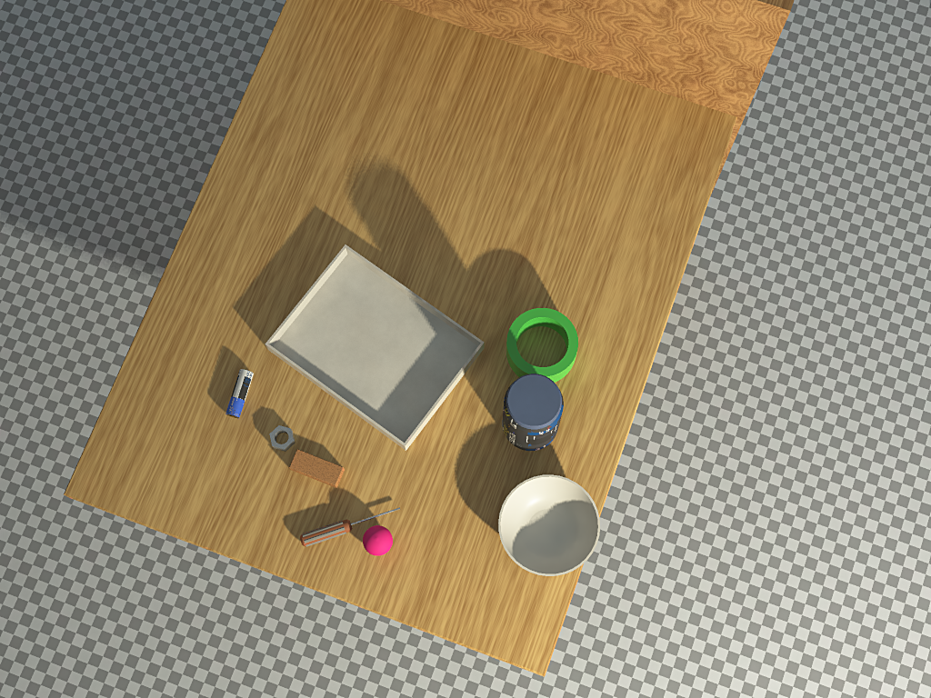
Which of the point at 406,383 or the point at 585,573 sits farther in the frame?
the point at 585,573

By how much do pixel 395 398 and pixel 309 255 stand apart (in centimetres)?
26.1

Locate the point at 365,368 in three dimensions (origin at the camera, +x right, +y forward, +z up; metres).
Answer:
(-0.149, 2.013, -0.029)

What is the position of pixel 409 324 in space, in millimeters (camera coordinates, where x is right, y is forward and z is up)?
(-84, 2031, 36)

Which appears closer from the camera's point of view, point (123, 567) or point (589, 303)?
point (589, 303)

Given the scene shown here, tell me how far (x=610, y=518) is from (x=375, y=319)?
0.762 m

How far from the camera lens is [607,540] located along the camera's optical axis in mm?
2552

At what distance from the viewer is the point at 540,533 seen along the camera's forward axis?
1.944 metres

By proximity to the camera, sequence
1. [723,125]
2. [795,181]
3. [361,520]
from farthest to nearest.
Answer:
[795,181] > [723,125] > [361,520]

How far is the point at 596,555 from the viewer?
8.349 feet

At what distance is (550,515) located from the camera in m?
1.951

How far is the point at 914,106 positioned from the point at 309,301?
4.704 ft

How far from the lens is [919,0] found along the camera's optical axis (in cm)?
284.6

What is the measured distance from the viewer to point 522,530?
1945 mm

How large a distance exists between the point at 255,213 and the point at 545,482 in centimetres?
60.9

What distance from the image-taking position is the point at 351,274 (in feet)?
6.736

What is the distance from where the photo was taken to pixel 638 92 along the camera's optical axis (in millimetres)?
2131

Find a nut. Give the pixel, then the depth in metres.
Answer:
[280, 431], 1.980 metres
